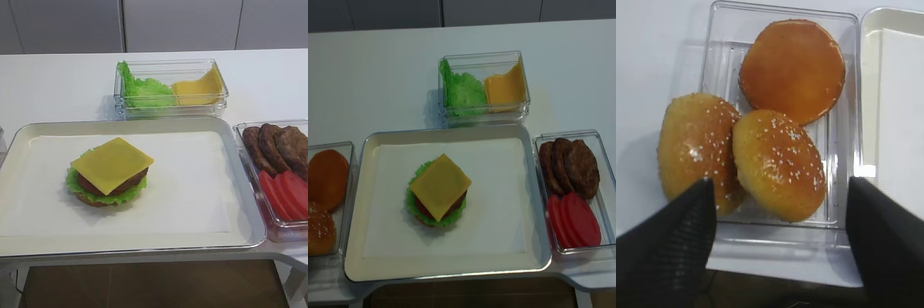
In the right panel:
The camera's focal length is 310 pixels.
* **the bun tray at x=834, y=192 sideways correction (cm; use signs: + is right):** 5.0
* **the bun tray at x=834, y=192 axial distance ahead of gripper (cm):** 13.9
